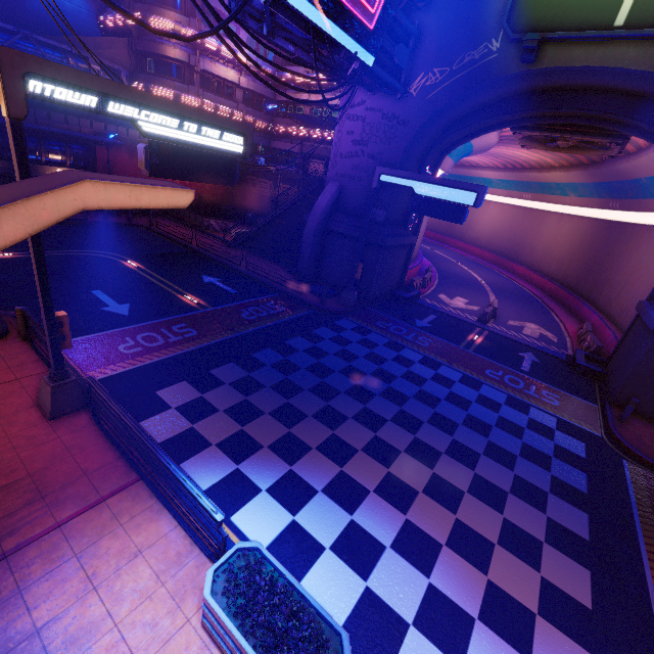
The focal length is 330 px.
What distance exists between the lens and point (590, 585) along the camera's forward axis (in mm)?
6871

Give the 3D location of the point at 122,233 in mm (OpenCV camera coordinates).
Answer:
(-14783, -6746, 23594)

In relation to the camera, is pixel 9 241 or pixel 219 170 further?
pixel 219 170

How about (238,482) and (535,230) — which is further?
(535,230)

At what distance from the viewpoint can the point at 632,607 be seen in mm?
6621

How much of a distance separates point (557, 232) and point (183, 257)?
120 ft

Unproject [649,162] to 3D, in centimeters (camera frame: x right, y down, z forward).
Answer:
(1879, -956, 1906)

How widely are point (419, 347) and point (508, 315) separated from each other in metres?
12.1

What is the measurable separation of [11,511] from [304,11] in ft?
47.8

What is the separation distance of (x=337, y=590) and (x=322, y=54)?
59.0 feet

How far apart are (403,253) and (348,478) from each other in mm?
16429

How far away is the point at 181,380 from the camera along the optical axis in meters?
10.2

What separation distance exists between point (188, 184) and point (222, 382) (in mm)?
28853

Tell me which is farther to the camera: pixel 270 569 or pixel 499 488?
pixel 499 488

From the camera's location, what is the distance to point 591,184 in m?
28.7

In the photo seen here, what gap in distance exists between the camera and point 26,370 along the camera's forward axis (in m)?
9.05

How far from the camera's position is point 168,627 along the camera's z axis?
484 cm

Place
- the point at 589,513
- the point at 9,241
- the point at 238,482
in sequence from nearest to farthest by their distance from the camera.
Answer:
the point at 9,241, the point at 238,482, the point at 589,513

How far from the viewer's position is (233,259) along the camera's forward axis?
22.6 metres

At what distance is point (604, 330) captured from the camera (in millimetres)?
21359

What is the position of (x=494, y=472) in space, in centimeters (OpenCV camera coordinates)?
(474, 413, 927)

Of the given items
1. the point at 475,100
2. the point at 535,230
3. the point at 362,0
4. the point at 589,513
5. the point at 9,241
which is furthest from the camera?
the point at 535,230

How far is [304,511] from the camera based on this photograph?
711 cm
